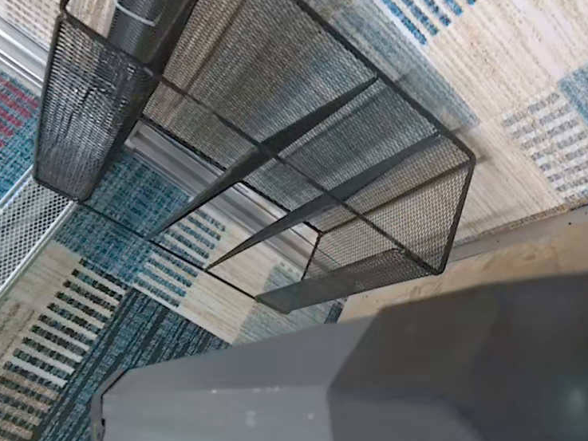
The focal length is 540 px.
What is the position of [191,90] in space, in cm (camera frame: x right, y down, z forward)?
(-10.2, -13.1, 68.0)

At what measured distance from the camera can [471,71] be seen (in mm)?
446

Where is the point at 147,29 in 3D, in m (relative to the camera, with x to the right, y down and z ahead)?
(-0.117, -0.152, 0.550)

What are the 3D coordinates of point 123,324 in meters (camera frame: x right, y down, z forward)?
(-0.202, 0.127, 0.759)

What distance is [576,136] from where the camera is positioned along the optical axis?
1.392ft

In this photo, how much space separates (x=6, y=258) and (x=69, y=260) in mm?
68

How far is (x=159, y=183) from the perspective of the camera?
32.30 inches

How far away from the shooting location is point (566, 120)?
421mm

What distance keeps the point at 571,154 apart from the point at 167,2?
359mm

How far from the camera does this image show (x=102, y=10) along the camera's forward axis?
0.561 meters

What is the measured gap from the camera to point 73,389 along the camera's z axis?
28.38 inches

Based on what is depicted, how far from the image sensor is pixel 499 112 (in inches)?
18.01

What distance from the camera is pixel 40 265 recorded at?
744 mm

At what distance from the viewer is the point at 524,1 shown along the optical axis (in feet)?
1.226
